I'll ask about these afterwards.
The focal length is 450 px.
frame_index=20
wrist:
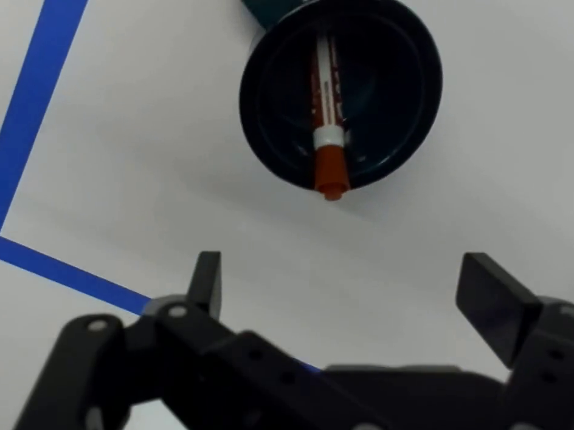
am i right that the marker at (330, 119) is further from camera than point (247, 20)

no

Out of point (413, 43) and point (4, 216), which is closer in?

point (413, 43)

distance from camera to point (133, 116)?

0.315m

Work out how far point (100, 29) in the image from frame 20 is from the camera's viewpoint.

0.285m

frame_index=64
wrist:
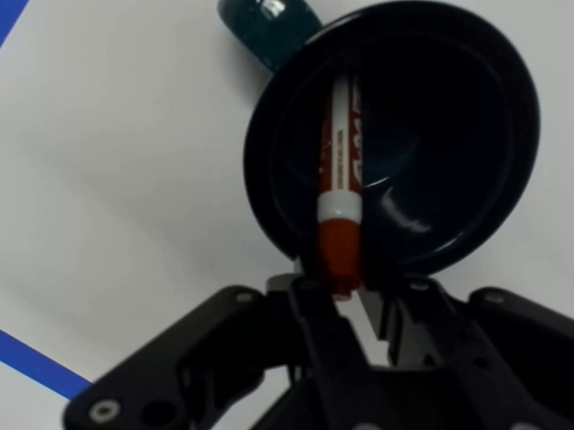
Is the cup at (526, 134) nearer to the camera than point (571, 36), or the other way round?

the cup at (526, 134)

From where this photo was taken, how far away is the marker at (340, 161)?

0.171m

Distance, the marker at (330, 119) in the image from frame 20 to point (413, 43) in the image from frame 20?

0.054m

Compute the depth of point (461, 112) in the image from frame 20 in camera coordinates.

0.335m

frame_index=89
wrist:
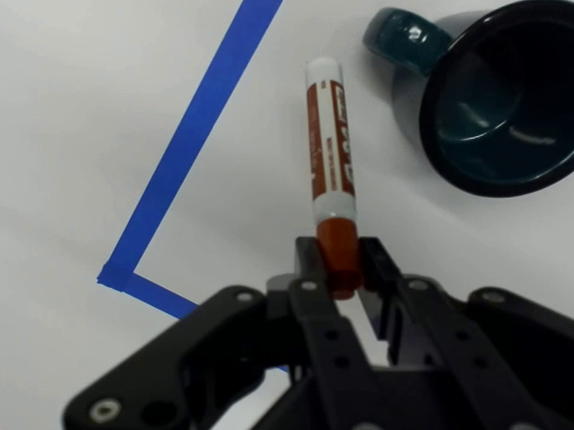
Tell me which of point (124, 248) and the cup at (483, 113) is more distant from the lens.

point (124, 248)

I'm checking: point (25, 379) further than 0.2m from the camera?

yes

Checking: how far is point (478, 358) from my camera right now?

0.093m

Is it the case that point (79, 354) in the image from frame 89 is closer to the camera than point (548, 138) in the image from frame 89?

no

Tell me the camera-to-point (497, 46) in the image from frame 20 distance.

0.314m

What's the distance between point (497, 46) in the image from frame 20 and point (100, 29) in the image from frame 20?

0.265m

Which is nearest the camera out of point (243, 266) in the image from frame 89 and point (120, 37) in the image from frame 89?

point (120, 37) in the image from frame 89

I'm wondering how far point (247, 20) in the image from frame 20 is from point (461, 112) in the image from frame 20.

0.166m

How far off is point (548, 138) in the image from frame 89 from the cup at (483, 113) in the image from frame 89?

0.051m

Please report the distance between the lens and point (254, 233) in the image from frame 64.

0.267m

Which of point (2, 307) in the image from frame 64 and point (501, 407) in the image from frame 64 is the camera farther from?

point (2, 307) in the image from frame 64

